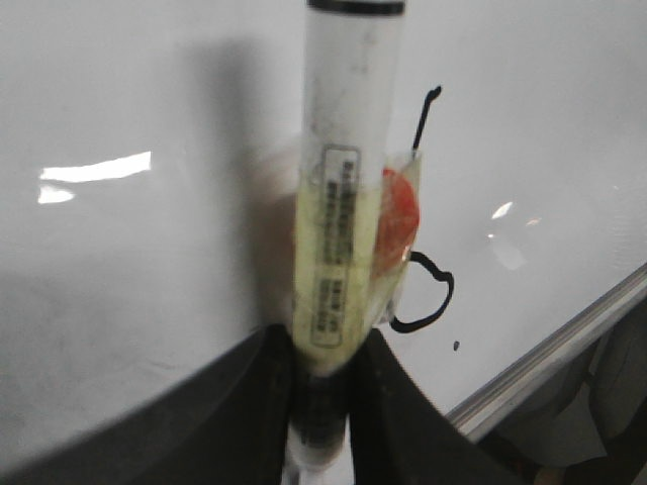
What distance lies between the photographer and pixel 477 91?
0.430 ft

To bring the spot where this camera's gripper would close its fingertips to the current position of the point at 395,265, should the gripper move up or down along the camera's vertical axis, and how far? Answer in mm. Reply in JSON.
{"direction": "up", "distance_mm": 24}

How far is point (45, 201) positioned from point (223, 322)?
0.126 feet

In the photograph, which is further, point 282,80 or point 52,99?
point 282,80

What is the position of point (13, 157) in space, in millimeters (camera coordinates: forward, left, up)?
(70, 43, 9)

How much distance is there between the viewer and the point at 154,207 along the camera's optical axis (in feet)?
0.270

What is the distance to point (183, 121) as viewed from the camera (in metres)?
0.083

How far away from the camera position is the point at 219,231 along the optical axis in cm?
9.0

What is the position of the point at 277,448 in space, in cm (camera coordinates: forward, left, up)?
(7.2, 0.7, -3.2)

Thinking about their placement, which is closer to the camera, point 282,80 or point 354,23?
point 354,23

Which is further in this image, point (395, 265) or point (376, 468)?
point (395, 265)

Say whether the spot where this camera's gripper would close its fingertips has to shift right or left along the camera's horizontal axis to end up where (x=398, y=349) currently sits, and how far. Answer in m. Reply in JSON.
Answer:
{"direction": "right", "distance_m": 0.022}

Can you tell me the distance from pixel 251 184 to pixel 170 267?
0.021 m

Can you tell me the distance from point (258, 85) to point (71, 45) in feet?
0.100

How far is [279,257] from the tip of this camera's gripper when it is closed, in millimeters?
32

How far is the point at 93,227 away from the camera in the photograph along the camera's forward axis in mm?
77

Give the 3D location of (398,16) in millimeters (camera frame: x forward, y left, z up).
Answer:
(75, -11, 31)

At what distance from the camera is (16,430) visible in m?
0.080

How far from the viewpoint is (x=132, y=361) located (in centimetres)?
8.7

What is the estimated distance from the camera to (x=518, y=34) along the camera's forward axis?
0.137 m

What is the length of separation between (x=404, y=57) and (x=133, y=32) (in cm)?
5.9

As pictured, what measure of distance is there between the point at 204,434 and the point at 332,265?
0.031m

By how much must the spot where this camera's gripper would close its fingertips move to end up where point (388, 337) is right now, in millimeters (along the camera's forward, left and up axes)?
(20, -18, 1)

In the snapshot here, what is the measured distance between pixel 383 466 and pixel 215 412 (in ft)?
0.088

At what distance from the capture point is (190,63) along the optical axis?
0.269 ft
